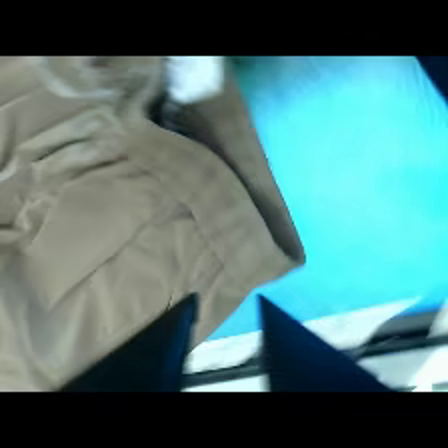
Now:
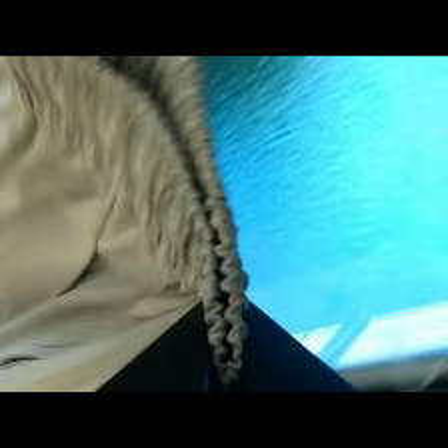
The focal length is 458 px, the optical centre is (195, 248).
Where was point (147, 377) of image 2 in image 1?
on the gripper
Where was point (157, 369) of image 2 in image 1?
on the gripper
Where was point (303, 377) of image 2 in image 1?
on the gripper
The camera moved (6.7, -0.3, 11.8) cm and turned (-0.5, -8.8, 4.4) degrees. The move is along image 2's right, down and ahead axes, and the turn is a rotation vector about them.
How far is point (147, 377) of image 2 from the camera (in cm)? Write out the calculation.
Match in image 1: it moves with the camera, so can't triangulate
Estimated depth ≈ 10.8 cm
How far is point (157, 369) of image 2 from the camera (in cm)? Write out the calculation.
Match in image 1: it moves with the camera, so can't triangulate
Estimated depth ≈ 11.1 cm
